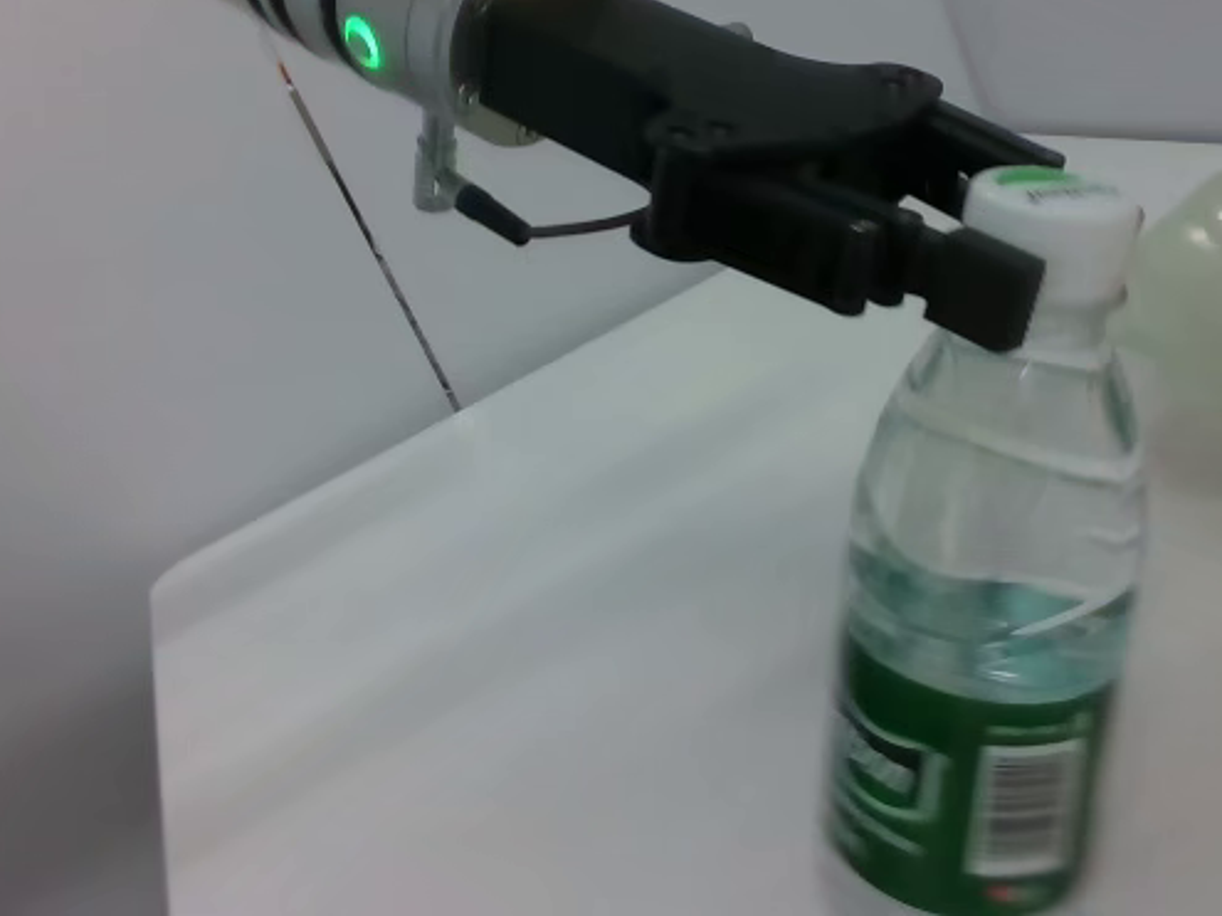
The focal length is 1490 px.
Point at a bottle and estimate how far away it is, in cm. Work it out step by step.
Location: (1001, 502)
Opposite edges: (853, 533), (1139, 559)
Apparent size = √((1139 - 853)² + (559 - 533)²) = 287 px
Physical size ≈ 6.2 cm
Distance = focal length · physical size / apparent size = 1490 · 6.2 / 287 = 32.2 cm
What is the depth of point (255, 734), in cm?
61.7
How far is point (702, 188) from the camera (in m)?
0.32
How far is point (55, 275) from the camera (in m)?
0.84
